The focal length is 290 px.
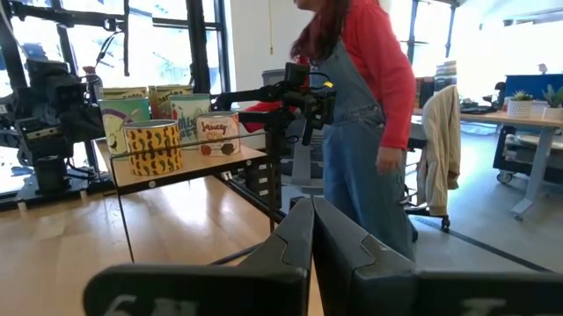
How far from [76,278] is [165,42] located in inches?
94.28

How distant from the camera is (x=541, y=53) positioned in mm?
3108

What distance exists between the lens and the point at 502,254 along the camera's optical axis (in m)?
1.555

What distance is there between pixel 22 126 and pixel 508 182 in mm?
3269

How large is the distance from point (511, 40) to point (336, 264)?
4.343 metres

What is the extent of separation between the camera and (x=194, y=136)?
0.457 meters

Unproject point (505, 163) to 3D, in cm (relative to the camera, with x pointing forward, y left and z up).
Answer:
(248.0, -194.9, -2.2)

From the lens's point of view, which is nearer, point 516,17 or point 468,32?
point 516,17

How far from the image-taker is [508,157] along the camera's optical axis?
2463 millimetres

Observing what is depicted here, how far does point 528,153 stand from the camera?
235.8cm

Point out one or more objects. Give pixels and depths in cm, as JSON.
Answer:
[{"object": "cans", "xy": [155, 144], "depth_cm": 33.1}, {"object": "shelf", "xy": [190, 167], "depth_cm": 37.9}]

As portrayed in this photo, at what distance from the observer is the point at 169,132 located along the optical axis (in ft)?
1.120

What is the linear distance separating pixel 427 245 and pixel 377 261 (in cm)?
187.8

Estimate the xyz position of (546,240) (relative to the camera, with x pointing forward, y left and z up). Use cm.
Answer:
(167.6, -156.2, -47.0)

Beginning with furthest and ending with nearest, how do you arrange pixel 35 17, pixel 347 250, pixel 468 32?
pixel 468 32
pixel 35 17
pixel 347 250

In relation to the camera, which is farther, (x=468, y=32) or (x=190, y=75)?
(x=468, y=32)

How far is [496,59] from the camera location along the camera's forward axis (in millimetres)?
3352

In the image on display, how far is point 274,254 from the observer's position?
0.207 ft
